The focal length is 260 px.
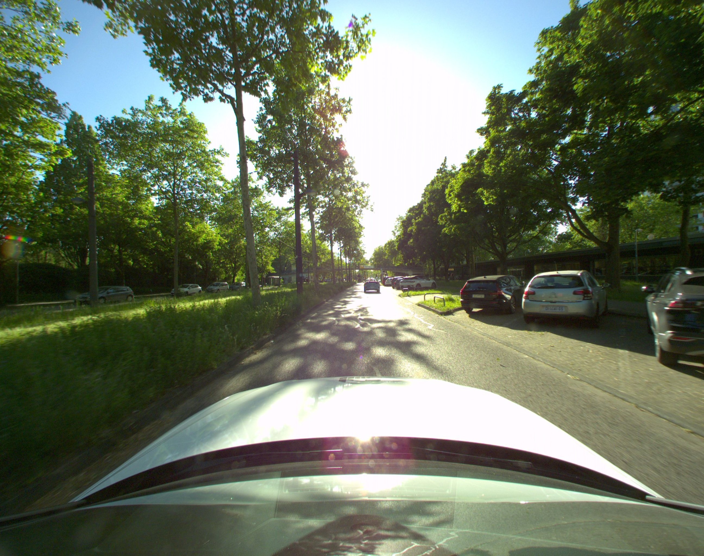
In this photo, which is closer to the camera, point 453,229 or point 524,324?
point 524,324

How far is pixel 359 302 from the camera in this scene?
17.1 metres

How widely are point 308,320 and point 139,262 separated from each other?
1661 inches

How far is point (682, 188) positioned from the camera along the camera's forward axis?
1375 cm

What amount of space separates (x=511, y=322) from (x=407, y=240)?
109ft

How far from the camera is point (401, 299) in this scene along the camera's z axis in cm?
1897

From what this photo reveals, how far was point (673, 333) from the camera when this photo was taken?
3828mm

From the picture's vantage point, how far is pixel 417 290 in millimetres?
23775

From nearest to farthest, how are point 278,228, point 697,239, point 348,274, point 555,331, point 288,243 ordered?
1. point 555,331
2. point 697,239
3. point 278,228
4. point 288,243
5. point 348,274

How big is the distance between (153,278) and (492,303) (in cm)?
4918

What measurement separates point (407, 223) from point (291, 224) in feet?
73.9

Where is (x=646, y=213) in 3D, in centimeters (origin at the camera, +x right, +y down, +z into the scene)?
(4854, -1045, 4422)

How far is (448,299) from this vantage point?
45.5ft

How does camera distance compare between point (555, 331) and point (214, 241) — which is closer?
point (555, 331)

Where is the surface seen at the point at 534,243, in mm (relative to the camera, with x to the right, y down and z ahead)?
(48457, -8797, 71875)

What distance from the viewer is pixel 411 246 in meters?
38.9

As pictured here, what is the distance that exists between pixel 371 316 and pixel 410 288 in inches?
621

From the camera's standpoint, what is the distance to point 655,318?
4.12 metres

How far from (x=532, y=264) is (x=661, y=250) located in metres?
16.6

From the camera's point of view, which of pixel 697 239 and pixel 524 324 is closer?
pixel 524 324

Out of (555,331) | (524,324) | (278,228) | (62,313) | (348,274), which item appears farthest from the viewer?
(348,274)

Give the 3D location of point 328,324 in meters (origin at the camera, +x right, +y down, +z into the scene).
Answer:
(-0.98, 1.61, 9.04)

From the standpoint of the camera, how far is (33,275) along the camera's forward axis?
2543cm
